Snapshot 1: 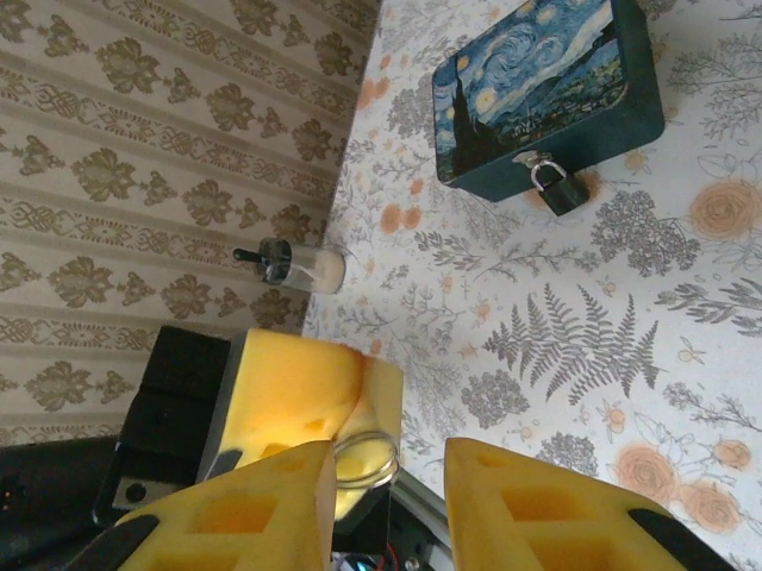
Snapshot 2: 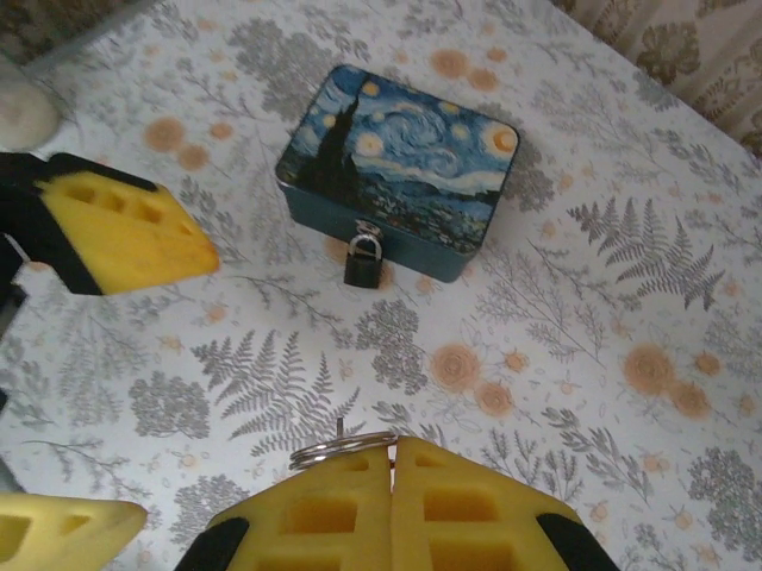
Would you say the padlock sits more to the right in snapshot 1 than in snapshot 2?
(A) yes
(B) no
A
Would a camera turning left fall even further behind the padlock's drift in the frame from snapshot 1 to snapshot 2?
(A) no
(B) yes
A
